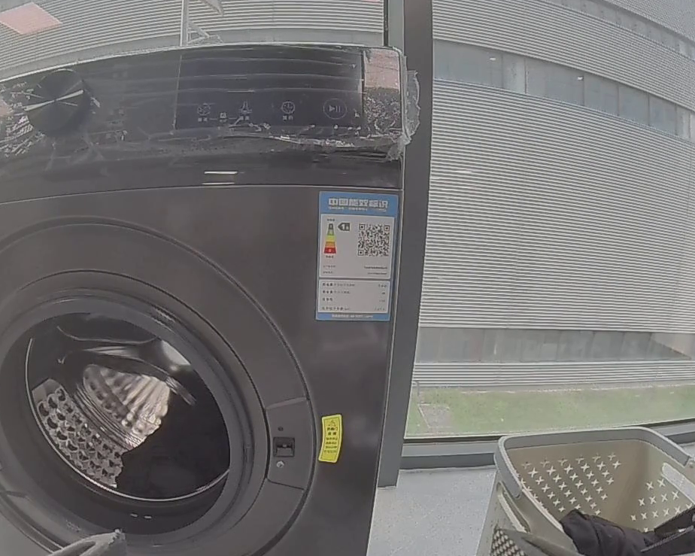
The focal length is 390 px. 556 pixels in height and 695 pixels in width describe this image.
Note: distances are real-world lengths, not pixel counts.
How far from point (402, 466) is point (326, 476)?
2.514 ft

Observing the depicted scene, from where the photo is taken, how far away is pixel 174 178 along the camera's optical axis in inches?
11.90

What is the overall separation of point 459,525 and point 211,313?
2.754ft

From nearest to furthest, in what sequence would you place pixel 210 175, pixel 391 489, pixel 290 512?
1. pixel 210 175
2. pixel 290 512
3. pixel 391 489

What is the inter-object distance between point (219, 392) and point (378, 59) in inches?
12.83

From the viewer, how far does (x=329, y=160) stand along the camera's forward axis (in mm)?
315

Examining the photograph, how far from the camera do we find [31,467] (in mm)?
346

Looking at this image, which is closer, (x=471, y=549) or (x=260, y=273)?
(x=260, y=273)

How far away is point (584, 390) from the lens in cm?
112.5

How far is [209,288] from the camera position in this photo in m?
0.327

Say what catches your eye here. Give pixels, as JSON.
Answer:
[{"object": "ribbed drum", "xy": [105, 425]}]

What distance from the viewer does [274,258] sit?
325 mm

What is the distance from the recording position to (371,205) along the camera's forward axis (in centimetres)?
32.7

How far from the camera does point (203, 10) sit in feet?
2.783

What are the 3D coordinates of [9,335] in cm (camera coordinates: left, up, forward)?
(34.2, -4.8, 30.8)

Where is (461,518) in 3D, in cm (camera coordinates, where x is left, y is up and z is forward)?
(-29.6, -58.1, 83.9)

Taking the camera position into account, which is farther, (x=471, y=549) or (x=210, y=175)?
(x=471, y=549)

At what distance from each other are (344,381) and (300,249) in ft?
0.415
